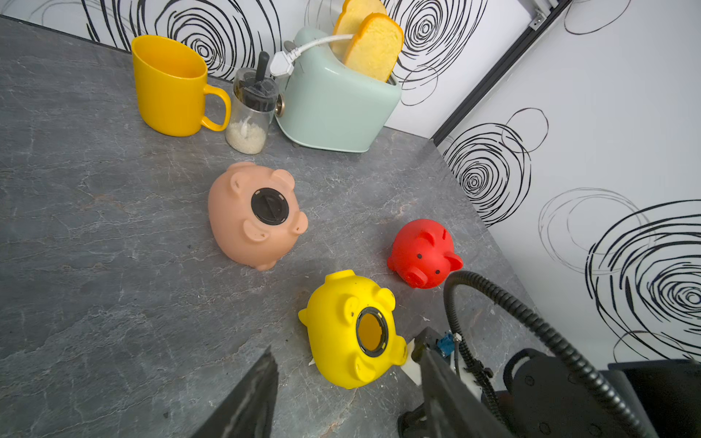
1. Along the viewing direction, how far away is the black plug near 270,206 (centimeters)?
28.2 centimeters.
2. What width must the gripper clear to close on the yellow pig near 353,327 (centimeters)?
9.8 centimeters.
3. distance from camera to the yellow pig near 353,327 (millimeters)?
252 millimeters.
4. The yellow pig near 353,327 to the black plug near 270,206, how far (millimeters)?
154 millimeters.
